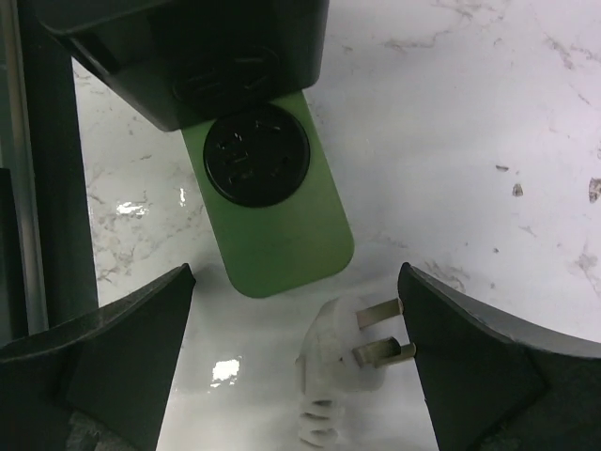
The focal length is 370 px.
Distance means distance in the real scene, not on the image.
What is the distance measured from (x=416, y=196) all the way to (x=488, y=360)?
0.284 feet

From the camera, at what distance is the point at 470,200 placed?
0.155 meters

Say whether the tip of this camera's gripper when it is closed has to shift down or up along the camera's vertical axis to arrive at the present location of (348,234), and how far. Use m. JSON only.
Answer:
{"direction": "up", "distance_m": 0.018}

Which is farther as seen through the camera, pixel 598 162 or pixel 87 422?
pixel 598 162

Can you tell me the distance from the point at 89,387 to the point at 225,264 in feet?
0.184

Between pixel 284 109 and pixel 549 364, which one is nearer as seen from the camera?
pixel 549 364

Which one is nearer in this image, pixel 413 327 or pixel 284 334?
pixel 413 327

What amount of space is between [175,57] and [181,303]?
89 mm

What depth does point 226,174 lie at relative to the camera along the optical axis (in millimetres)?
126

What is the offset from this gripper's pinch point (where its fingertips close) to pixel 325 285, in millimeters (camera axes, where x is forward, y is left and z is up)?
(5, -13, -4)

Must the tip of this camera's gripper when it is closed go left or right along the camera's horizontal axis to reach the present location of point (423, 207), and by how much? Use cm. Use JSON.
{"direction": "right", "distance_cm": 5.4}

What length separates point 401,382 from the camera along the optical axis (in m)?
0.152

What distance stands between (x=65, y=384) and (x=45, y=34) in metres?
0.163

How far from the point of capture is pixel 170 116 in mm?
115

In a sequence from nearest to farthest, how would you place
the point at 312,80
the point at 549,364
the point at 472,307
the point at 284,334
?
the point at 549,364 → the point at 472,307 → the point at 312,80 → the point at 284,334

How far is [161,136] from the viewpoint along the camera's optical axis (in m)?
0.158

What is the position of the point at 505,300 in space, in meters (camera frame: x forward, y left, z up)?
(0.153, -0.087, -0.031)

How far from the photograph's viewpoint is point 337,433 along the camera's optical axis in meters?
0.141

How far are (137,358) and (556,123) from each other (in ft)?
0.605

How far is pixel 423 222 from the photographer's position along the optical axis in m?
0.155

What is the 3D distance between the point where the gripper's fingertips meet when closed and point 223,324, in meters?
0.036

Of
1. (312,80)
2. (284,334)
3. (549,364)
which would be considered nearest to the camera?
(549,364)

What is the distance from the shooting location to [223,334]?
153 millimetres

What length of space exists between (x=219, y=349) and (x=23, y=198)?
10.9 cm

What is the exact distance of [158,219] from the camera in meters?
0.156

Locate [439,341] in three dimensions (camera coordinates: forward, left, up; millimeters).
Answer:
(108, -42, -34)

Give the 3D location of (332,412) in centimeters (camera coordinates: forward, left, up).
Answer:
(13.4, -1.2, -6.9)
